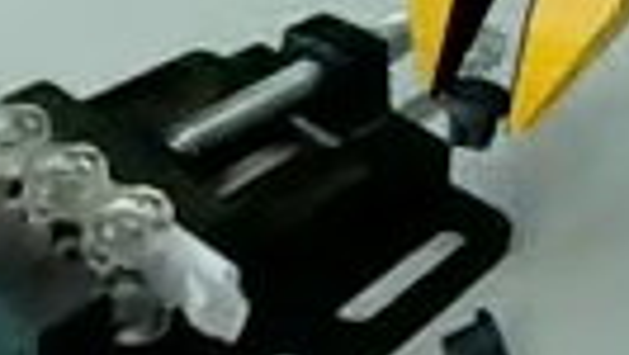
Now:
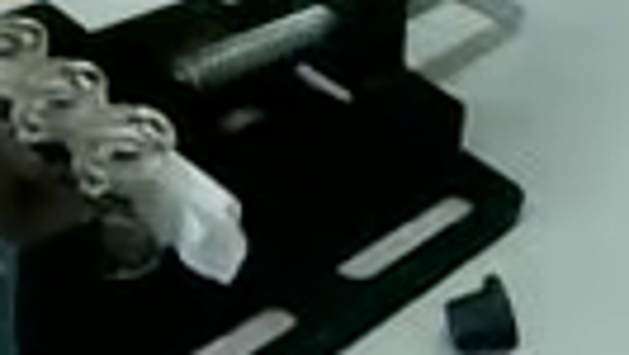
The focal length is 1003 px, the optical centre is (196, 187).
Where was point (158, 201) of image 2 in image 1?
[163, 270]
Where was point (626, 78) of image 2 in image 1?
[610, 94]
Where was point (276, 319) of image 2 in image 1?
out of view
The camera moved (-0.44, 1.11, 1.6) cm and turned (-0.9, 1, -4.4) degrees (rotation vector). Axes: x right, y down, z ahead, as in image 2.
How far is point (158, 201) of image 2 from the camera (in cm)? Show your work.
Same point in image 1: (163, 270)
Lens distortion: small
Without the rotation = (163, 270) rotated by (0.9, -1, 4.4) degrees = (140, 251)
Disparity in y = 251 - 201 = 50 px
Pixels from centre = 251 - 187 = 64 px
Depth = (focal length * move down - pixels from centre * move ahead) / disparity = (1003 * 1.11 - 64 * 1.6) / 50 = (1113.33 - 102.4) / 50 = 1010.93 / 50 = 20.2 cm
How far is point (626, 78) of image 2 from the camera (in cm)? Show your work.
Same point in image 1: (610, 94)
Lens distortion: too large to triangulate
Depth: about 34.5 cm
